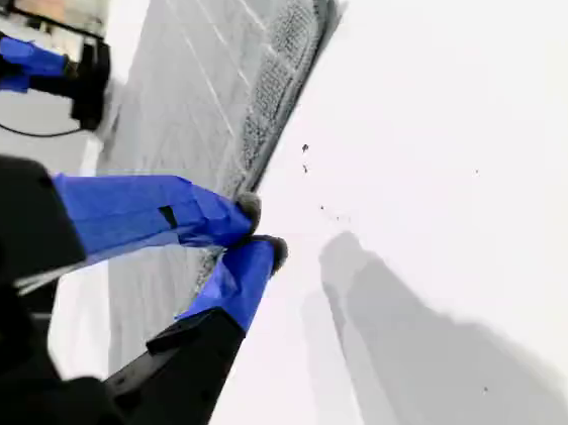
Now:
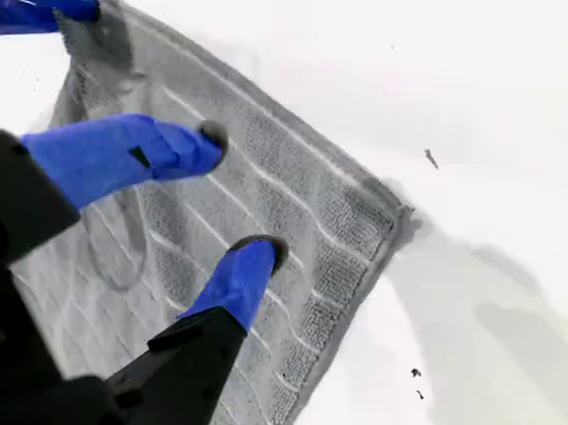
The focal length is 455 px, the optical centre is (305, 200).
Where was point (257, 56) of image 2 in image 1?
out of view
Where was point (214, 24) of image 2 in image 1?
out of view
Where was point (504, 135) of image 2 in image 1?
out of view
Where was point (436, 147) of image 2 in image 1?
out of view
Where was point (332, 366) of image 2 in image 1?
[260, 188]
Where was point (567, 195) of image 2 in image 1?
out of view
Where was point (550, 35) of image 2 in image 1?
out of view
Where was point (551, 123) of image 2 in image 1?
out of view
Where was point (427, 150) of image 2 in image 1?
out of view
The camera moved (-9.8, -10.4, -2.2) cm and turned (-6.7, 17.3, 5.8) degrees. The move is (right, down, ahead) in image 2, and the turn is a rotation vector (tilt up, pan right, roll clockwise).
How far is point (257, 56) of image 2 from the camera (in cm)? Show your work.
Match in image 1: out of view, so can't triangulate
Depth ≈ 24.0 cm
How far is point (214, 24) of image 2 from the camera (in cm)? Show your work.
Match in image 1: out of view, so can't triangulate
Depth ≈ 26.1 cm
